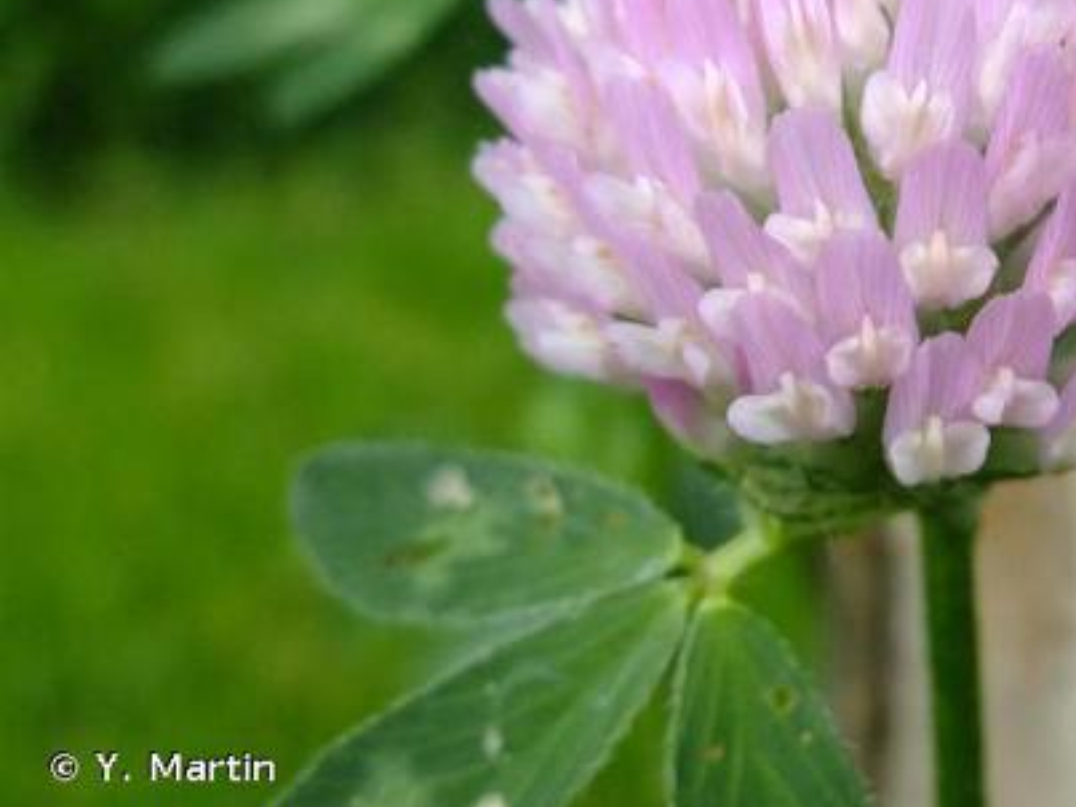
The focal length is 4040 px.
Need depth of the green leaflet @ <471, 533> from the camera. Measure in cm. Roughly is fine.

approximately 16 centimeters

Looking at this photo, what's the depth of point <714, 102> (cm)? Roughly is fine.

approximately 14 centimeters

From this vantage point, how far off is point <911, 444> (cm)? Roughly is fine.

approximately 14 centimeters

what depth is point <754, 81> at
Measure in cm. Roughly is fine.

approximately 14 centimeters

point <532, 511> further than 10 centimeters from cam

yes

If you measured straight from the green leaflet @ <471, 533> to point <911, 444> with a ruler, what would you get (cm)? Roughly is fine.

approximately 3 centimeters

